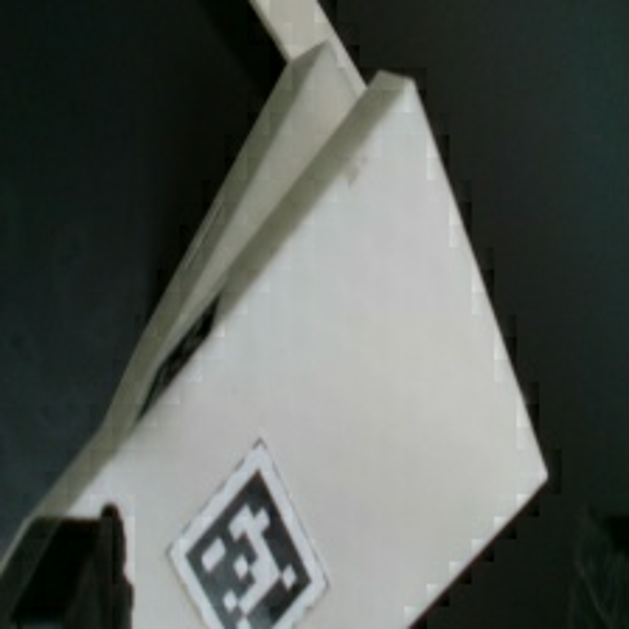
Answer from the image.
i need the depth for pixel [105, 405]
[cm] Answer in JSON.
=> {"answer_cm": 26.3}
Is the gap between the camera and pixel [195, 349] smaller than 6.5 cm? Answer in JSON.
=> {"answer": false}
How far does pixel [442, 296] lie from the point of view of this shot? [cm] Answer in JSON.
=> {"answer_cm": 9.1}
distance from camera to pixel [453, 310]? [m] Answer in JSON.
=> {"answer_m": 0.091}
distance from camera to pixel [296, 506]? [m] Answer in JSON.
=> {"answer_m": 0.095}
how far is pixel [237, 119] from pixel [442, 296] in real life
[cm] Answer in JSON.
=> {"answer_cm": 18.4}
